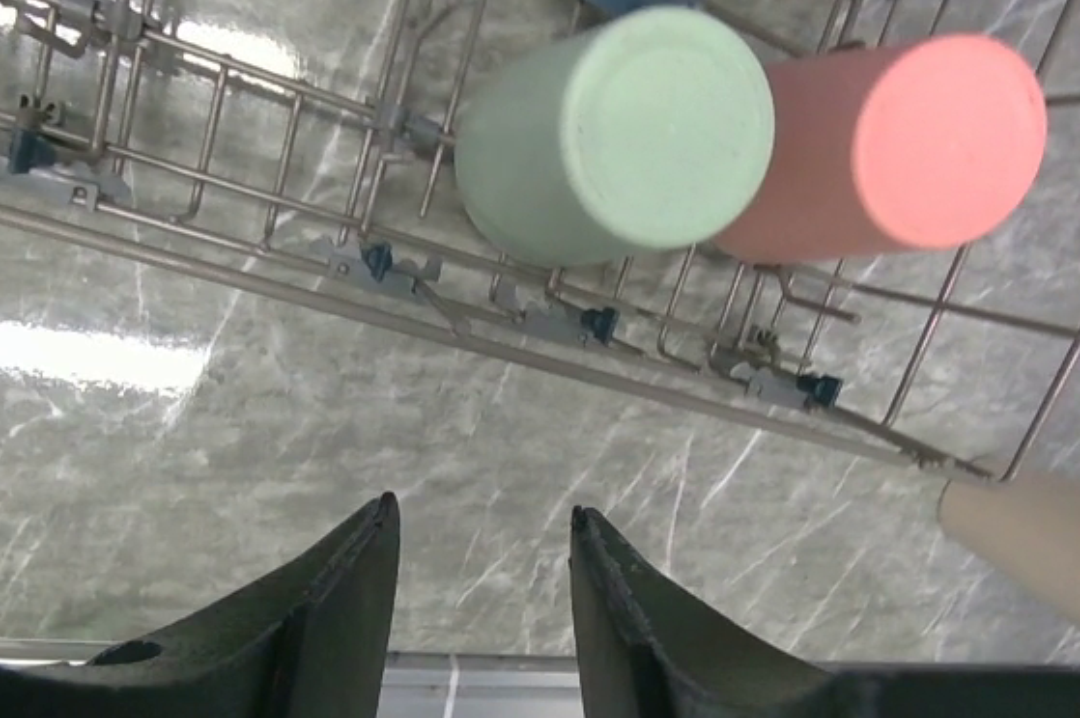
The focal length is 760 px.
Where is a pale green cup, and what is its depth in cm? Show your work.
Pixel: (619, 143)
Edges: (579, 35), (651, 251)
Span in pixels = √((651 - 579)² + (251 - 35)²) = 228 px
Physical span ≈ 6.2 cm
Distance from the camera = focal length · physical span / span in pixels = 760 · 6.2 / 228 = 20.7 cm
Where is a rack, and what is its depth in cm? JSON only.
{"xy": [704, 332], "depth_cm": 41.0}
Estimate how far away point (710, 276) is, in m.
0.406
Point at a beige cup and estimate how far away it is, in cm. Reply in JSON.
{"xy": [1061, 535], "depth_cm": 41.8}
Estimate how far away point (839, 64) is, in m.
0.240
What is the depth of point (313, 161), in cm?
33.5
